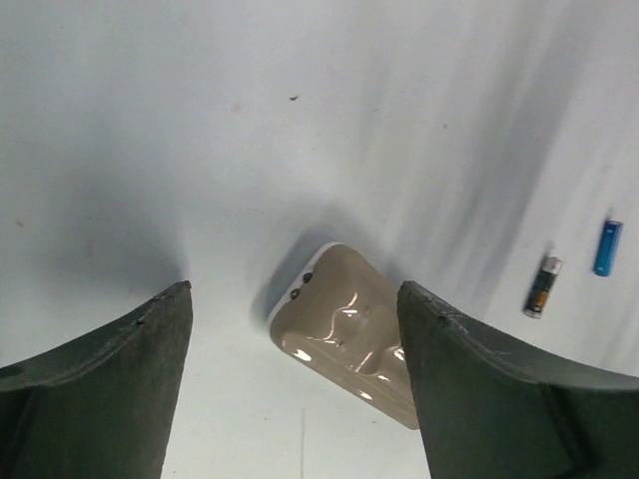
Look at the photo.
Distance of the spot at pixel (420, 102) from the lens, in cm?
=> Around 18.6 cm.
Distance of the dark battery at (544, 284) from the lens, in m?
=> The depth is 0.293 m.
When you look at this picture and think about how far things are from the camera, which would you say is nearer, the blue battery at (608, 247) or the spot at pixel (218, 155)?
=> Looks like the spot at pixel (218, 155).
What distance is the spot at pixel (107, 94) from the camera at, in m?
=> That's 0.118 m.
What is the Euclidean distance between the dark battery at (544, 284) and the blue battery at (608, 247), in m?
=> approx 0.079 m
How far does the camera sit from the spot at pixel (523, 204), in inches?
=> It's about 10.1 in away.
